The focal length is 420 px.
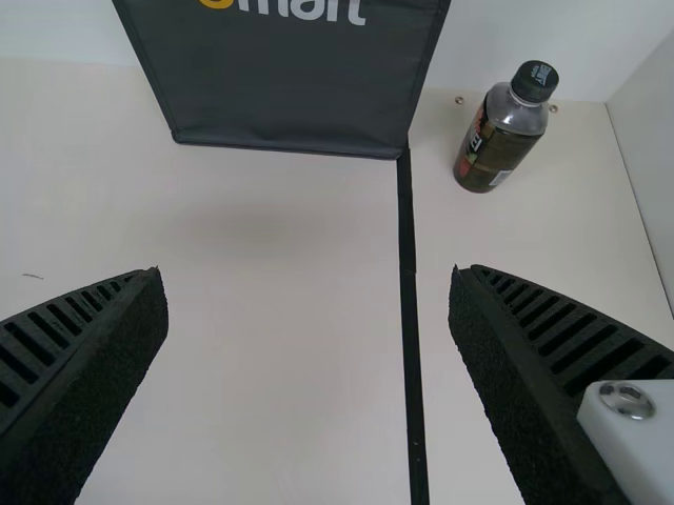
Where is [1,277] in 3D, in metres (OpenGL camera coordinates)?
(-0.362, -0.027, -0.440)

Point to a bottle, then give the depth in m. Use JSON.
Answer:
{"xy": [502, 132], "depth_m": 0.431}

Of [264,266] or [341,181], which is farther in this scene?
[341,181]

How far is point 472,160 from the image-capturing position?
0.485 meters

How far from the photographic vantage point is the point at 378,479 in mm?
382

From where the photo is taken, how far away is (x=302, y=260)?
0.472 meters

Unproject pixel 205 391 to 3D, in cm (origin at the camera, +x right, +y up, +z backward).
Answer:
(-12.9, -13.7, -40.4)

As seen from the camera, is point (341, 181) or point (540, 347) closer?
point (540, 347)

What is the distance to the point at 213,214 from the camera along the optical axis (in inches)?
19.28

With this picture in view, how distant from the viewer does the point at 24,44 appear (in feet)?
1.841

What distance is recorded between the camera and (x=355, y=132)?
1.668 feet

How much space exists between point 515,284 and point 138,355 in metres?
0.092

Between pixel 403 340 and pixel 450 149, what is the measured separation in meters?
0.272

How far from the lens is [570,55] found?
1.805ft

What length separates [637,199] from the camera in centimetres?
53.8

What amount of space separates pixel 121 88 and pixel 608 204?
0.670 metres

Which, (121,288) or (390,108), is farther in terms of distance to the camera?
(390,108)

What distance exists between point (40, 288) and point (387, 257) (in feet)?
1.242
